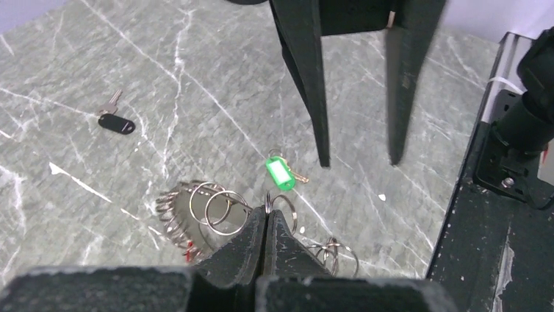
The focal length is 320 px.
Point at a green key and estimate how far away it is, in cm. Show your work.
Pixel: (282, 176)
Edges: (271, 156), (290, 189)
Apparent size = √((290 − 271)² + (189 − 156)²) = 38 px
Physical size ≈ 4.8 cm
Distance = focal length × physical size / apparent size = 320 × 4.8 / 38 = 40.4 cm
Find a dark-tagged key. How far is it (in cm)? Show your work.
Pixel: (111, 121)
Edges: (99, 118), (133, 129)
Apparent size = √((133 − 99)² + (129 − 118)²) = 36 px
Physical size ≈ 4.8 cm
Distance = focal length × physical size / apparent size = 320 × 4.8 / 36 = 42.7 cm
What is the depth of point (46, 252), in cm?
31.6
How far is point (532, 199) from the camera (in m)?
0.376
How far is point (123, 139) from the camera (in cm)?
40.0
